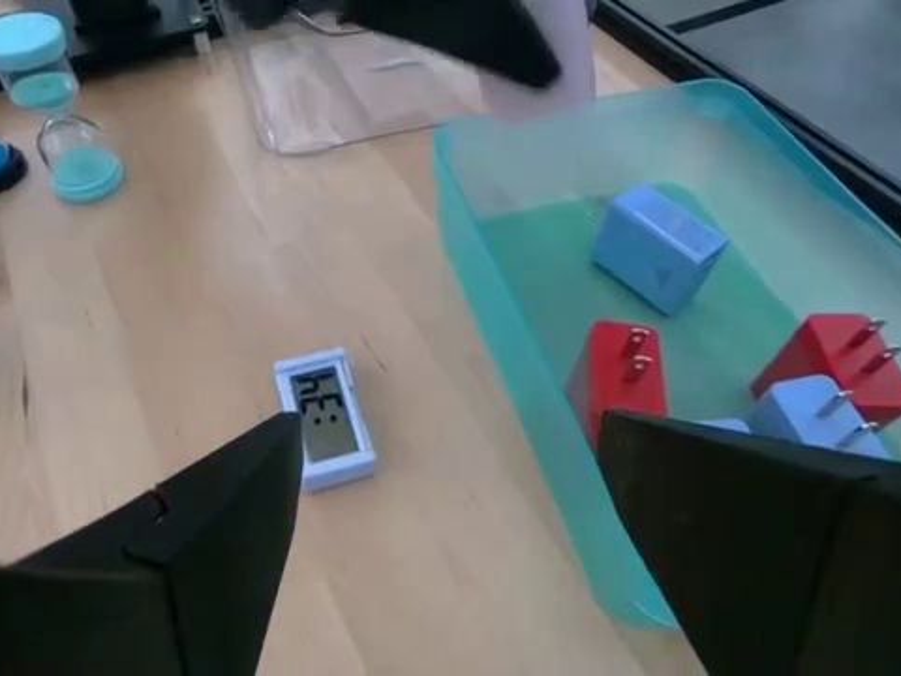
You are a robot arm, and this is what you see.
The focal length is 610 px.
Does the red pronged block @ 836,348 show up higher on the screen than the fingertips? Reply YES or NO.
YES
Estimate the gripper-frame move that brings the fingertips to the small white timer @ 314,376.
left by 5.4 centimetres, down by 6.5 centimetres and forward by 17.2 centimetres
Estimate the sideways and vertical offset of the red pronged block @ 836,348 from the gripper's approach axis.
right by 16.7 centimetres and down by 3.6 centimetres
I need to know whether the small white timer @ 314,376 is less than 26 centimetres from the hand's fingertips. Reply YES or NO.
YES
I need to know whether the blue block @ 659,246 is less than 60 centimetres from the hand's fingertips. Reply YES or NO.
YES
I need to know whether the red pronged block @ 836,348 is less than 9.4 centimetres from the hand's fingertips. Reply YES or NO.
NO
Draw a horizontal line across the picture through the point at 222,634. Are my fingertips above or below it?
above
